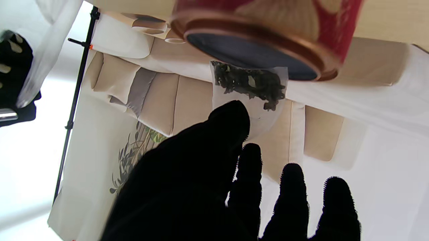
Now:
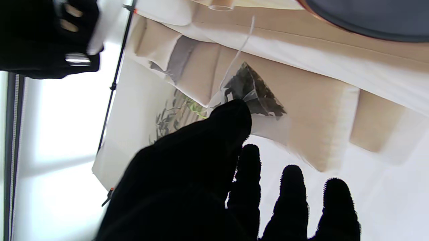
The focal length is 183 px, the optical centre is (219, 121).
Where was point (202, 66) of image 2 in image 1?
[163, 96]
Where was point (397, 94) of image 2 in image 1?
[335, 107]
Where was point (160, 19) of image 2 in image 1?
[118, 54]
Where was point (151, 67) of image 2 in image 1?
[111, 101]
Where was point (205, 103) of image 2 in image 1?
[169, 133]
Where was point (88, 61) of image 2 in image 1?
[16, 114]
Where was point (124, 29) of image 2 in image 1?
[80, 65]
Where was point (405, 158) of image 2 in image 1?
[352, 163]
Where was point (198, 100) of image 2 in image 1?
[161, 131]
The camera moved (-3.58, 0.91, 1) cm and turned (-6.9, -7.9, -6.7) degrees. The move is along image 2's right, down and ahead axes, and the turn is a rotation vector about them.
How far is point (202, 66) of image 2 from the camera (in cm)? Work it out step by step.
In image 1: (163, 96)
Lens distortion: small
Without the rotation = (163, 96) rotated by (6.9, 7.9, 6.7) degrees = (193, 69)
Disparity in x = 193 − 202 = -9 px, too small to triangulate
Depth ≈ 67.7 cm
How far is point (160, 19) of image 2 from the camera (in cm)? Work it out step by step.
In image 1: (118, 54)
Lens distortion: small
Without the rotation = (118, 54) rotated by (6.9, 7.9, 6.7) degrees = (154, 23)
Disparity in x = 154 − 160 = -6 px, too small to triangulate
Depth ≈ 74.2 cm
